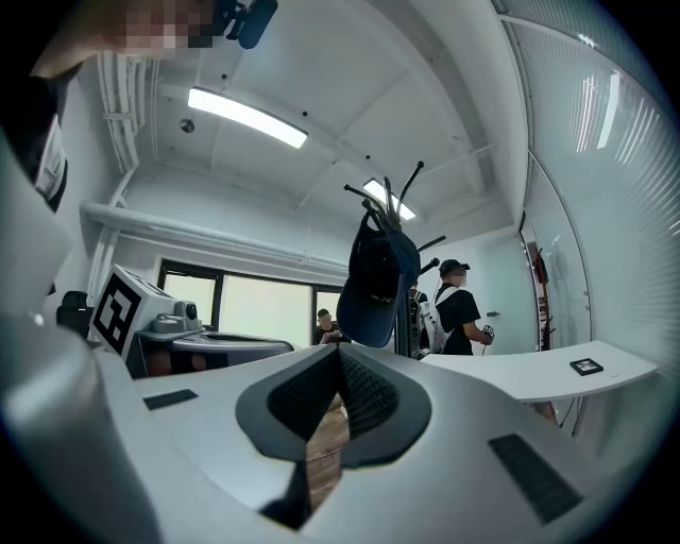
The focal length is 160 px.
Q1. At what distance from the camera does the surface at (262, 186) appear? Reply in plain English.
A1. Seen from the camera, the surface at (262, 186) lies at a depth of 2.47 m.

Q2. Range to the surface at (469, 190)? Reply in plain English.
A2. Along the camera's viewing axis, the surface at (469, 190) is 2.52 m out.

Q3. Camera distance of the cap seen at (379, 279)? Reply in plain English.
A3. The cap seen at (379, 279) appears at a camera distance of 0.35 m.

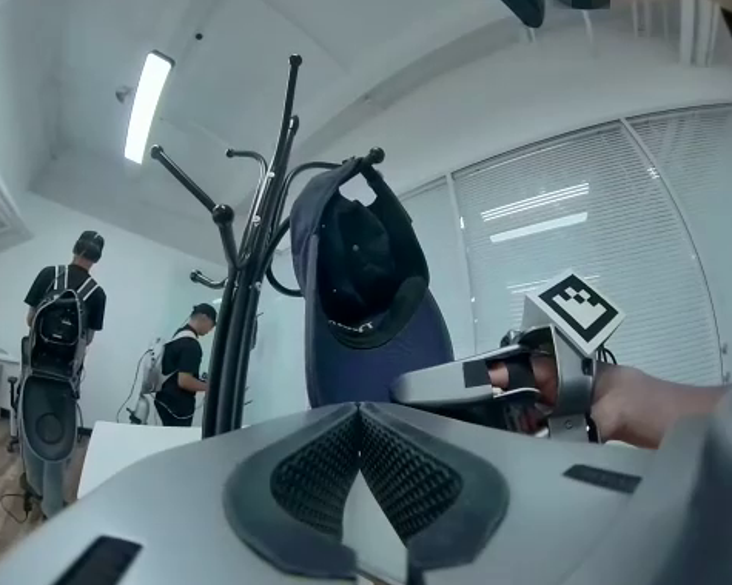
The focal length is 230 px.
Q4. At what distance from the camera does the surface at (381, 490) appear? Reply in plain English.
A4. Seen from the camera, the surface at (381, 490) lies at a depth of 0.08 m.

Q5. Range to the surface at (268, 396)? Reply in plain English.
A5. Along the camera's viewing axis, the surface at (268, 396) is 1.89 m out.

Q6. Camera distance of the surface at (295, 365)? Reply in plain English.
A6. The surface at (295, 365) appears at a camera distance of 1.78 m.

